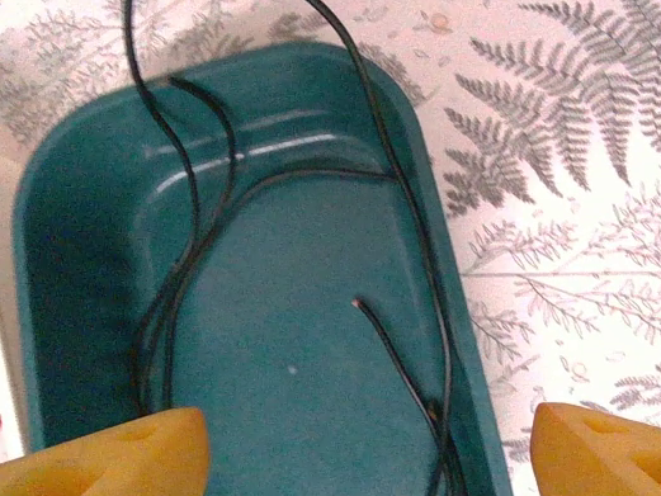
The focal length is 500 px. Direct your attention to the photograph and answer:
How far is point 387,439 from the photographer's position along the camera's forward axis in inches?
8.79

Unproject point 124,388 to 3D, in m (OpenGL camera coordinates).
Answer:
(-0.091, -0.062, -0.226)

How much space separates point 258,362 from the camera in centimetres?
24.0

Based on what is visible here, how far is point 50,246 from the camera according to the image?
0.683ft

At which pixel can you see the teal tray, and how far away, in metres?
(81, 256), 0.222 metres

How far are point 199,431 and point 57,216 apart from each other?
0.526ft

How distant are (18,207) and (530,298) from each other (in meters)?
0.22

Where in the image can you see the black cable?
(208, 231)

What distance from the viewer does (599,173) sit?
21.9 centimetres

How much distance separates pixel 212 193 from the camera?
0.26 metres

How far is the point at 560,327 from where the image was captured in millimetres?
215

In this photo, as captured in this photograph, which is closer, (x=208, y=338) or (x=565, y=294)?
(x=565, y=294)

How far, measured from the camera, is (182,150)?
23.7 centimetres

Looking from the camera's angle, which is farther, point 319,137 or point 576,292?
point 319,137

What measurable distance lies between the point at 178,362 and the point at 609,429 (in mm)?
210

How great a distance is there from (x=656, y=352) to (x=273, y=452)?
178mm

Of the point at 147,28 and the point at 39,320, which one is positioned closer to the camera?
the point at 39,320

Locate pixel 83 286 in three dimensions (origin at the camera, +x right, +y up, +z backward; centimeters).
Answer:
(-10.6, -1.6, -21.8)

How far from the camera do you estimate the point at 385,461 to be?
0.22 metres
